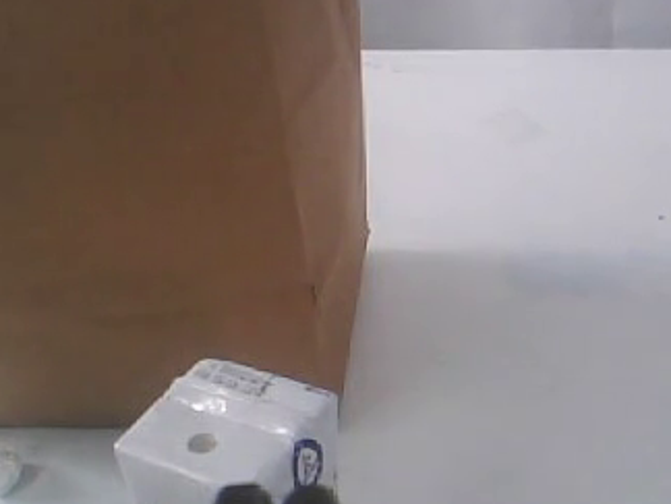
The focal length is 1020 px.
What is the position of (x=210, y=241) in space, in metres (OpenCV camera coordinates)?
(-0.041, -0.003, 0.332)

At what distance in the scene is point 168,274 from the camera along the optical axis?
34.2cm

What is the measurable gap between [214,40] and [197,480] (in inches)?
4.77

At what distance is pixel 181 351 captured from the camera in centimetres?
36.4

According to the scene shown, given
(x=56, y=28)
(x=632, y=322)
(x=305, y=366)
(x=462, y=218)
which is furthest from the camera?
(x=462, y=218)

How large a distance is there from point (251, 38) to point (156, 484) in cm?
12.4

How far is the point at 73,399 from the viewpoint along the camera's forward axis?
0.387 m

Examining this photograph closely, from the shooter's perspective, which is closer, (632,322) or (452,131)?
(632,322)

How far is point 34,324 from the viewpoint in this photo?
361mm

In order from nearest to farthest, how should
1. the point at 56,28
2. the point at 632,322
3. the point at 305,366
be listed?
the point at 56,28 < the point at 305,366 < the point at 632,322

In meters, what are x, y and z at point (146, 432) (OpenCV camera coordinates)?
(-0.051, 0.048, 0.269)

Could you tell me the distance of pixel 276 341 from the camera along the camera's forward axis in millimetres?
359

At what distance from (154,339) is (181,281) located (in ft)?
0.102

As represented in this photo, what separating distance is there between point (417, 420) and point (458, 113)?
0.954 feet

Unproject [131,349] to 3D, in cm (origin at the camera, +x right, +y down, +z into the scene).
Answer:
(-7.4, 3.5, 36.5)

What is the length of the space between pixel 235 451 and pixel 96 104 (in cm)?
11.3

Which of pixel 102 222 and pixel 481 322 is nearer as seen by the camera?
pixel 102 222

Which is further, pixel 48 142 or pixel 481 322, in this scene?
pixel 481 322

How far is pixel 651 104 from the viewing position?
62.4 cm

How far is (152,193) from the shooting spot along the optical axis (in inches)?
12.61

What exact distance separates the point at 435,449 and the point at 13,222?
0.567 ft

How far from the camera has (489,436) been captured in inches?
15.17

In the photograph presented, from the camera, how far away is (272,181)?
0.316 m
